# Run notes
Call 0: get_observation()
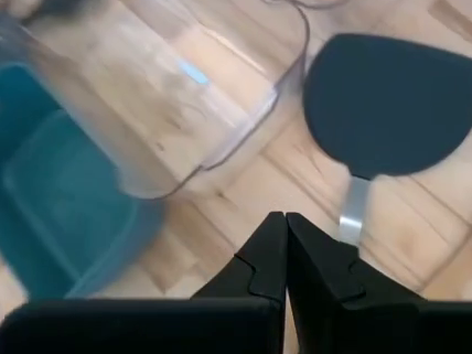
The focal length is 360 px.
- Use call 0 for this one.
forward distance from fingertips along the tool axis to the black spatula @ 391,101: 0.211 meters
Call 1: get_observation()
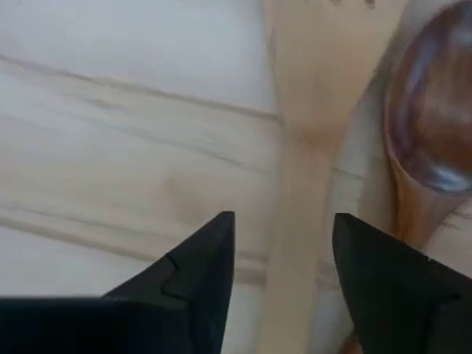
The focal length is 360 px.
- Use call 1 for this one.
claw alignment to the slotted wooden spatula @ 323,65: Right by 0.018 meters; up by 0.043 meters
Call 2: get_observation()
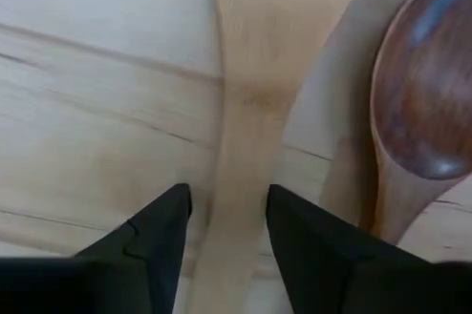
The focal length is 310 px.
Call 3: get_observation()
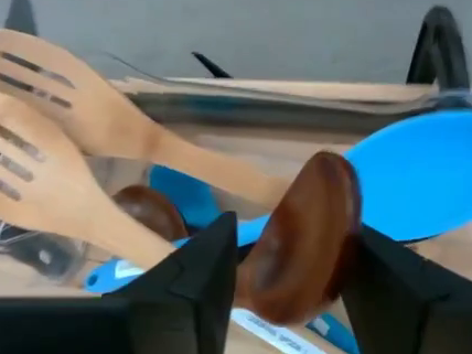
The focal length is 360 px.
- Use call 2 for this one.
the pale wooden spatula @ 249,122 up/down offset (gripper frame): Up by 0.028 meters
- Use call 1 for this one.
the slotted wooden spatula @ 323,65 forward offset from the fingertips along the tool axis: 0.051 meters
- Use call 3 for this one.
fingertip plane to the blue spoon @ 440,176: 0.047 meters
